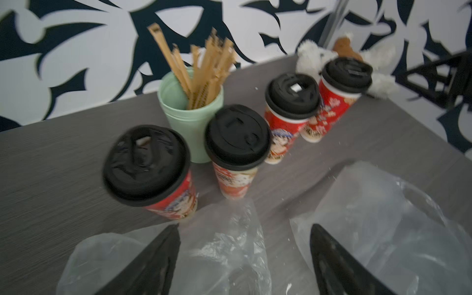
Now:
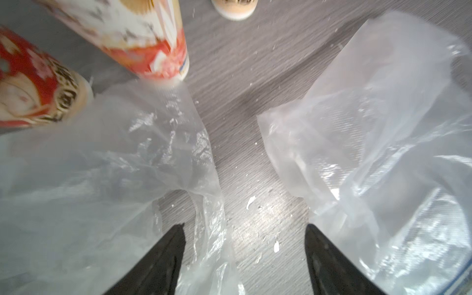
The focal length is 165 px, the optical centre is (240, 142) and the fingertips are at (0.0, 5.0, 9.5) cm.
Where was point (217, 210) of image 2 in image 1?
[267, 286]
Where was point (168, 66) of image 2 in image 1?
[244, 191]
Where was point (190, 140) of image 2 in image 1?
[252, 232]
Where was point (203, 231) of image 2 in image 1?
out of view
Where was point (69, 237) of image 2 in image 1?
out of view
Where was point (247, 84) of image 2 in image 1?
[281, 199]
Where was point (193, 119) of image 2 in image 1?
[256, 220]
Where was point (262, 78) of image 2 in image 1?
[289, 195]
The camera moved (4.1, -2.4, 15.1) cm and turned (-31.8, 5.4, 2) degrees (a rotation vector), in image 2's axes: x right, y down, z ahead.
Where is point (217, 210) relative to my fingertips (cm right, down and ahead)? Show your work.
Match in image 1: (267, 286)
Lens distortion: small, but non-square pixels can throw off triangulation
Estimated depth ≈ 18.5 cm
Right of the camera ≈ -2.6 cm
Down from the camera ≈ 7.1 cm
Offset = (right, down, depth) - fingertips = (-2.6, 7.1, 18.5) - (0.0, 5.0, 9.5) = (-2.6, 2.1, 9.0) cm
Would the fingertips close on that exact spot? no
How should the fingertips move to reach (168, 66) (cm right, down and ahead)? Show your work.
Match in image 1: (244, 191)
Lens distortion: small
With the camera's turn undone = (244, 191) rotated by (31.8, -5.4, -2) degrees = (228, 97)
Parallax in x = 228 - 168 = 60 px
Pixels from centre = 228 - 240 = -12 px
Depth = (focal length × move right - pixels from centre × move ahead) / parallax = (165 × 4.1 - (-12) × 15.1) / 60 = (676.5 - (-181.2)) / 60 = 857.7 / 60 = 14.3 cm
Right of the camera ≈ -6.2 cm
Down from the camera ≈ -6.1 cm
Offset = (right, down, depth) - fingertips = (-6.2, -6.1, 14.3) - (0.0, 5.0, 9.5) = (-6.2, -11.1, 4.8) cm
Would the fingertips close on that exact spot? no
